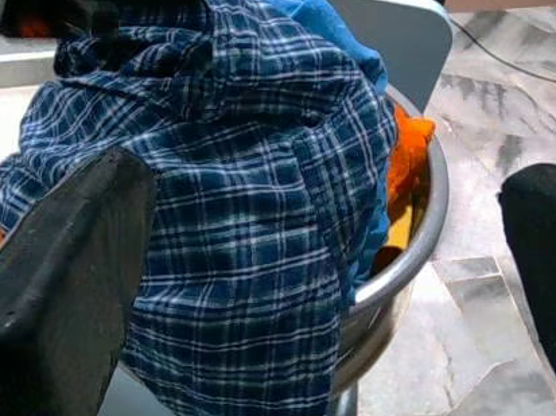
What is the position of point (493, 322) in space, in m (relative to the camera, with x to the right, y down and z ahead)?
(0.403, 0.214, 1.021)

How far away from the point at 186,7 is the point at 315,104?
0.297 ft

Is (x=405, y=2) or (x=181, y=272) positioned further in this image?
(x=405, y=2)

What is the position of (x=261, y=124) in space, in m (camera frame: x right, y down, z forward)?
(-0.009, -0.046, 0.296)

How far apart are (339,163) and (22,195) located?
0.195m

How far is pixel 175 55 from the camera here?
29.1cm

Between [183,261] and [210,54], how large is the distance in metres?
0.110

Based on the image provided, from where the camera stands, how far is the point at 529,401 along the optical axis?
92.6 centimetres

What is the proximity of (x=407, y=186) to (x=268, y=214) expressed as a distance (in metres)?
0.196

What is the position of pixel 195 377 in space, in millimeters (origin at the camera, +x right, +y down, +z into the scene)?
(-45, 93, 307)

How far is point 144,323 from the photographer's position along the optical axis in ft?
0.973

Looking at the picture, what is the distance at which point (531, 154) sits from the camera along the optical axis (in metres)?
1.317

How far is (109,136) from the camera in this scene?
30.0 centimetres

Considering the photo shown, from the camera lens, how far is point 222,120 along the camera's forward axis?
0.290 metres

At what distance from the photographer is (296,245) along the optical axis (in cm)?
28.6

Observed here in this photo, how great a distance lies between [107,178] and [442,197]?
372 mm

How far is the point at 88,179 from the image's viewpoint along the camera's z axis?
0.268ft

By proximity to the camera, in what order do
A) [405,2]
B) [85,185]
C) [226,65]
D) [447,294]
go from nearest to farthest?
[85,185], [226,65], [405,2], [447,294]

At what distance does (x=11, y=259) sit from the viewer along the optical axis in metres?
0.066

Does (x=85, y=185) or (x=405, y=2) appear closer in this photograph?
(x=85, y=185)

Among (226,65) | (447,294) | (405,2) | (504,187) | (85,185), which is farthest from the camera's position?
(447,294)

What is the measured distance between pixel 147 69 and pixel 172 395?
0.624 feet

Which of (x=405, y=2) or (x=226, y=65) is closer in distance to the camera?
(x=226, y=65)
